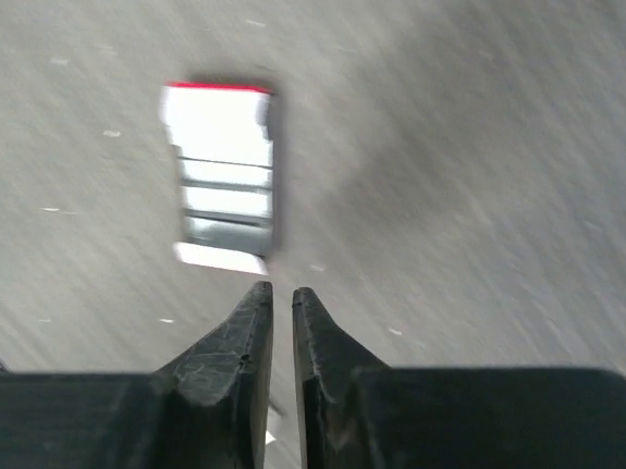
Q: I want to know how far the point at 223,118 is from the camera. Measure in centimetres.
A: 16.6 cm
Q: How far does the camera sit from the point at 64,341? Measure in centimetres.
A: 25.6 cm
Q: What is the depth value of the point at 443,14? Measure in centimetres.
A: 15.2 cm
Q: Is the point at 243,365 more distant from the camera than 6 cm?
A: yes
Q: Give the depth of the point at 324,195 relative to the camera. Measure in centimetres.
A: 18.7 cm
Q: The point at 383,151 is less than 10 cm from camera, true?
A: no
